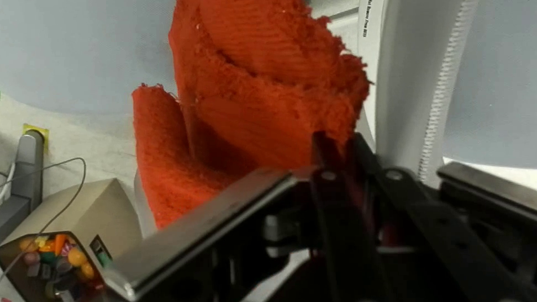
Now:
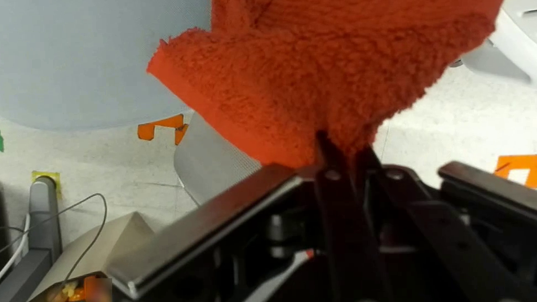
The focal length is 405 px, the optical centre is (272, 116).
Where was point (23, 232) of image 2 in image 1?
[7, 179]
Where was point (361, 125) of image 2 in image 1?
moved
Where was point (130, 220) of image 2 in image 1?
[108, 186]
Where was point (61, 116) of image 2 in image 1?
[48, 96]
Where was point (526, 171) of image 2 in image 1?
hidden
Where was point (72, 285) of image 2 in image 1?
[44, 237]
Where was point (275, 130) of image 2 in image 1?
hidden
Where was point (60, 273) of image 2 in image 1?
[36, 224]
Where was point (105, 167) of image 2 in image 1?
[93, 132]
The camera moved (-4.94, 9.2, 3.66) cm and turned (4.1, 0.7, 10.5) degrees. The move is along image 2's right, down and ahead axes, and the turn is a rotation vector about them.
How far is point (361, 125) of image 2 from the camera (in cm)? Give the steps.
Same point in image 1: it moved, so can't triangulate
Depth by eye ~ 16.1 cm
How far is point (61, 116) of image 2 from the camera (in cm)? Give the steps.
Same point in image 1: (48, 96)
Lens distortion: small
Corrected for the turn = (48, 96) rotated by (-4.1, -0.7, -10.5) degrees = (44, 167)
Shift in y = 167 - 116 = 51 px
Pixels from centre = 167 - 116 = 51 px
Depth = (focal length * move down - pixels from centre * move ahead) / shift = (405 * 9.2 - 51 * 3.66) / 51 = (3726 - 186.66) / 51 = 3539.34 / 51 = 69.4 cm
